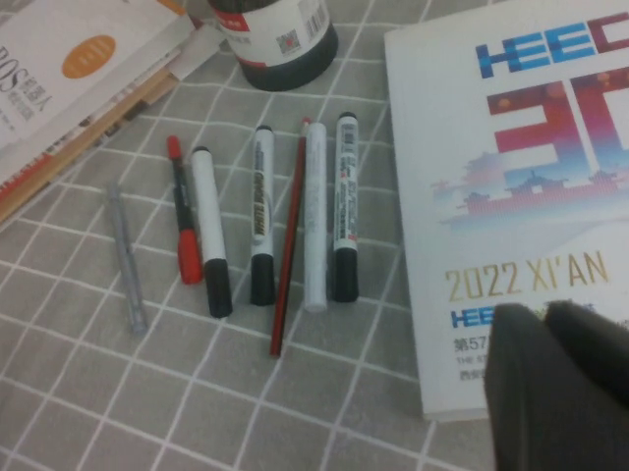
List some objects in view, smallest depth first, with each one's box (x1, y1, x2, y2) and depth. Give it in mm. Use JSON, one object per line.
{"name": "white marker", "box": [333, 113, 359, 302], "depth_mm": 358}
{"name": "white marker", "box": [251, 126, 275, 306], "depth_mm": 369}
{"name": "white marker", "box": [305, 123, 327, 313], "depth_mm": 370}
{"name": "white marker", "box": [192, 147, 233, 318], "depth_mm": 379}
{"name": "white book", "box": [385, 0, 629, 420], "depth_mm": 380}
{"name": "red and black marker", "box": [167, 135, 203, 285], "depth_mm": 395}
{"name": "clear plastic pen", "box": [106, 183, 147, 336], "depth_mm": 411}
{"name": "white book", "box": [0, 0, 194, 182], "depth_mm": 504}

